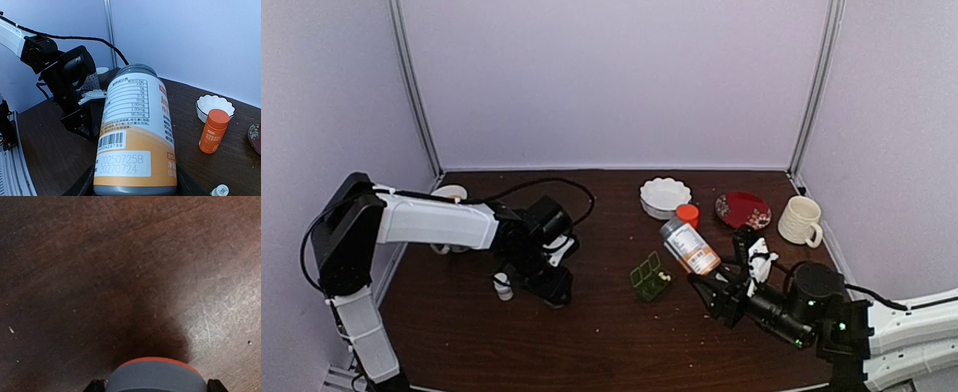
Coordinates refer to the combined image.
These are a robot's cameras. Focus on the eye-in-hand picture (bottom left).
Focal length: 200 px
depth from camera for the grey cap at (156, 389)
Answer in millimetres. 69 mm
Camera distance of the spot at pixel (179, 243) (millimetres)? 99 mm
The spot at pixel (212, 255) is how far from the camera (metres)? 0.100 m
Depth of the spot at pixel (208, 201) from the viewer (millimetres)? 94 mm
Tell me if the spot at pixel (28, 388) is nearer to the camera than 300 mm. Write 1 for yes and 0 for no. 1
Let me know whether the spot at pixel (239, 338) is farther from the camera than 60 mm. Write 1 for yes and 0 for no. 1
